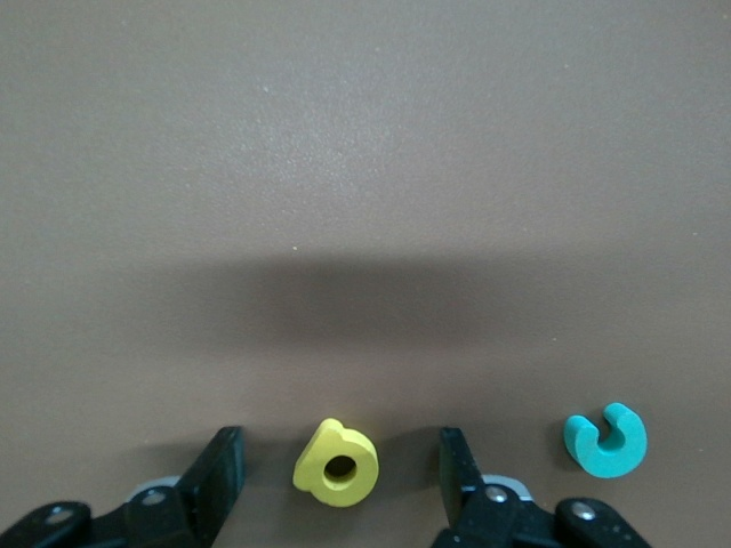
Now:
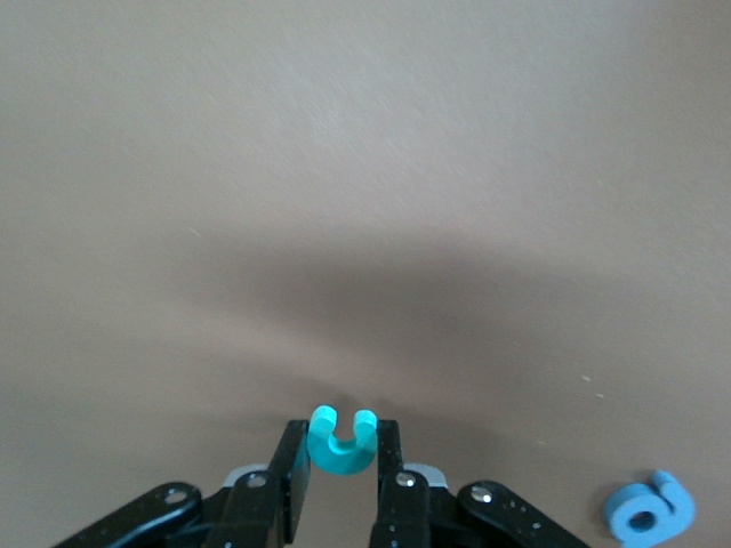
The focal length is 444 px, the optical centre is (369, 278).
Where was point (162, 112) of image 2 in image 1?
[212, 125]
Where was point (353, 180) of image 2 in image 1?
[452, 122]
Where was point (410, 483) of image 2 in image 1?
on the gripper
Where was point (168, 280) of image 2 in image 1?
[281, 316]
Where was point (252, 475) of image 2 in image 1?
on the gripper
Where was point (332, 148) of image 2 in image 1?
[417, 94]
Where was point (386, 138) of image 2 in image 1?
[473, 61]
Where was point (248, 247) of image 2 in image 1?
[360, 242]
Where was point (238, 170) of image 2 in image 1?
[319, 159]
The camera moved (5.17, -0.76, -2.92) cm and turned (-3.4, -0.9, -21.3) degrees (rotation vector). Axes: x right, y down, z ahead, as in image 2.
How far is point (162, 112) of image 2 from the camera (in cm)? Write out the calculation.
Same point in image 1: (212, 125)
Lens distortion: small
Without the rotation = (212, 125) rotated by (3.4, 0.9, 21.3) degrees = (288, 49)
Parallax in x = 288 − 162 = 126 px
Pixels from centre = 288 − 369 = -81 px
Depth = (focal length × move right − pixels from centre × move ahead) / parallax = (444 × 5.17 − (-81) × (-2.92)) / 126 = (2295.48 − 236.52) / 126 = 2058.96 / 126 = 16.3 cm
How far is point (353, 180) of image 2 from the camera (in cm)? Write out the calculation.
Same point in image 1: (452, 122)
Lens distortion: small
Without the rotation = (452, 122) rotated by (3.4, 0.9, 21.3) degrees = (518, 135)
Parallax in x = 518 − 353 = 165 px
Pixels from centre = 518 − 369 = 149 px
Depth = (focal length × move right − pixels from centre × move ahead) / parallax = (444 × 5.17 − 149 × (-2.92)) / 165 = (2295.48 − (-435.08)) / 165 = 2730.56 / 165 = 16.5 cm
